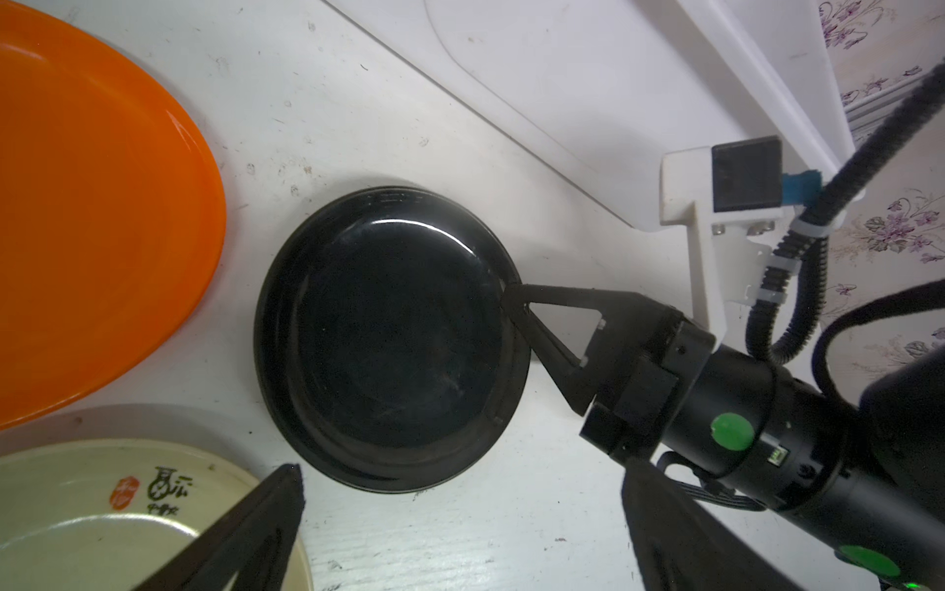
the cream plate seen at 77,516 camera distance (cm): 11.1
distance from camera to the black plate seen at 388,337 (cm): 18.5
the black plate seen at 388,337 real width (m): 0.140
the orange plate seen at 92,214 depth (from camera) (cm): 13.2
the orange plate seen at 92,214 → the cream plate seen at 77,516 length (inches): 4.1
